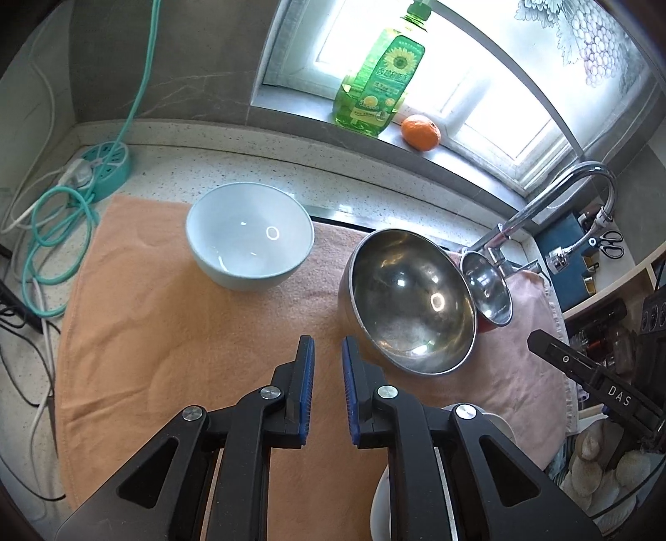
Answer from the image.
Q1. Which is nearer to us in this shot, point x=453, y=207 or the large steel bowl seen at x=410, y=300?
A1. the large steel bowl seen at x=410, y=300

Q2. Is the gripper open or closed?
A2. The gripper is open, with a gap between its two dark fingers.

Q3. what's the real distance the light blue bowl seen at x=249, y=237 to point x=376, y=115
A rough figure will do. Say it as you would aloud.
A3. two hundred seventy-nine millimetres

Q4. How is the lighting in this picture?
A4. Bright daylight comes through the window, which looks washed out, while the rest of the scene is clear enough to see.

Q5. Measure point x=453, y=207 to the large steel bowl seen at x=410, y=300, straight line. A rough figure will do. Say it as you would aloud.
A5. three hundred fifty-three millimetres

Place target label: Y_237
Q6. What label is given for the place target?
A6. The place target label is Y_237.

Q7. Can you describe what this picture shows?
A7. A dark two-fingered gripper reaches over a kitchen counter where bowls sit on a peach-coloured cloth, with a tap at the right and a green bottle and an orange fruit on the windowsill.

